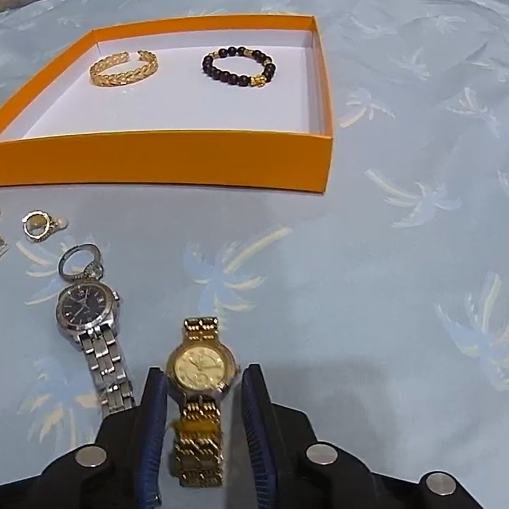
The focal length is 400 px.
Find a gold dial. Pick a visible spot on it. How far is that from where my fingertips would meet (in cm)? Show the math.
Where the fingertips would meet: at (205, 393), depth ≈ 12.9 cm
Gold dial: at (198, 368), depth ≈ 12.7 cm
Forward = object depth − fingertip depth = 12.7 − 12.9 = -0.2 cm
Right of the fingertips ≈ -0.2 cm
Down from the fingertips ≈ -0.9 cm
Straight-line distance = √(forward² + right² + down²) = √((-0.2)² + (-0.2)² + (-0.9)²) = 0.9 cm
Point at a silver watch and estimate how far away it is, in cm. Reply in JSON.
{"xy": [88, 305], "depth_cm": 14.7}
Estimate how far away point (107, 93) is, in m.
0.276
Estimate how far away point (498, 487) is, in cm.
9.1
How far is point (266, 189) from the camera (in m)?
0.186
